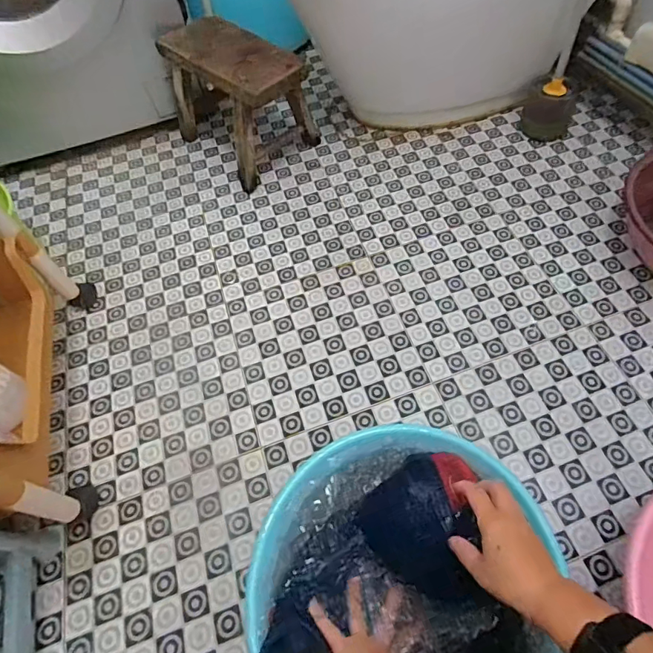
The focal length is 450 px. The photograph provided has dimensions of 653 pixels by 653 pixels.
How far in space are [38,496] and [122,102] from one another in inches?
37.16

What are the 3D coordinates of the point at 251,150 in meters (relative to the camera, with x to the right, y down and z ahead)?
(-0.162, -0.393, 0.981)

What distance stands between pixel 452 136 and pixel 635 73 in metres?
0.404

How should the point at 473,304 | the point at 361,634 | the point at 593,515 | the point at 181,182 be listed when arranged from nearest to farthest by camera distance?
the point at 361,634 → the point at 593,515 → the point at 473,304 → the point at 181,182

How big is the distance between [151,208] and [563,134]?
1.002 metres

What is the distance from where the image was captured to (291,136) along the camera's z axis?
1123 millimetres

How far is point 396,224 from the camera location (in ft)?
3.136

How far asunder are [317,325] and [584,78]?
923 millimetres

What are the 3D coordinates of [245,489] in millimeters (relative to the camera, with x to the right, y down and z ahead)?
(-119, 242, 717)

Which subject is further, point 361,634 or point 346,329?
point 346,329

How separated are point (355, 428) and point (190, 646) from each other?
35.2 centimetres

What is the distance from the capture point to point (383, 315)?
84.5 centimetres

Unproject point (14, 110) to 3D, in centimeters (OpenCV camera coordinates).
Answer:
(-72.0, -50.9, 106.4)

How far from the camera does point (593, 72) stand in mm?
1006

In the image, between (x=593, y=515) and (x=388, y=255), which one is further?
(x=388, y=255)

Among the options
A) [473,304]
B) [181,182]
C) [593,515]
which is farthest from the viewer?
[181,182]

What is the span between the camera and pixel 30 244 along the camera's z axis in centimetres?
77.4

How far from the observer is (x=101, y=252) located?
101.0 centimetres

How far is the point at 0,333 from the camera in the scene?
83.6 centimetres

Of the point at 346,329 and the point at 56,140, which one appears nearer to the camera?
the point at 346,329

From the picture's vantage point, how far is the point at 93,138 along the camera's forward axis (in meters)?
1.173

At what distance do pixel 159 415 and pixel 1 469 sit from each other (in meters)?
0.256

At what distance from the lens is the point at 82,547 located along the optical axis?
0.705m
